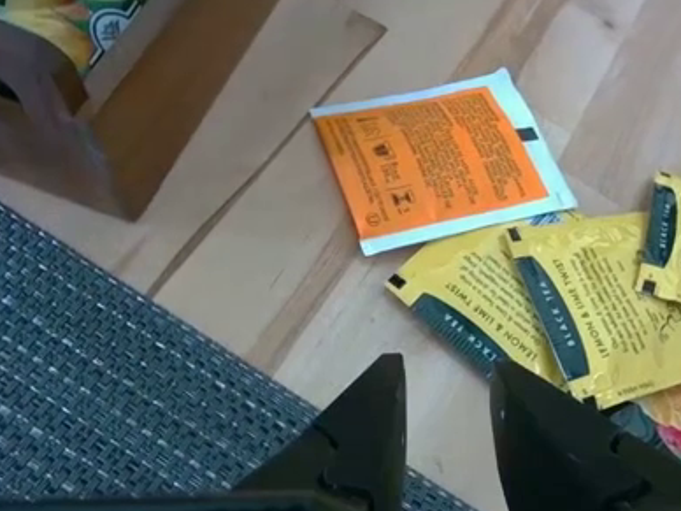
Is the spot at 327,480 further back in the scene than the spot at 590,48? True or false? false
Checking: how far is the spot at 34,431 from my camera right now, in cm? Tell me briefly. 15.4 cm from the camera.
What's the as-the-crow-flies distance from the spot at 295,183 to the spot at 34,431, in cm? Tell me briefly. Roughly 10.6 cm in a straight line.
need distance the spot at 529,287 to the spot at 286,487
Report lengths in cm. Tell me briefly. About 13.9 cm.
depth of the spot at 295,183
Report lengths in cm. Answer in a sentence. The spot at 295,183 sits about 20.0 cm away.
How far does the camera sit from the spot at 286,487, in cm? Answer in a sentence. The spot at 286,487 sits about 6.0 cm away.
What depth does the camera see the spot at 37,283 at, in cm? Answer in a sentence. It's 17.2 cm away.
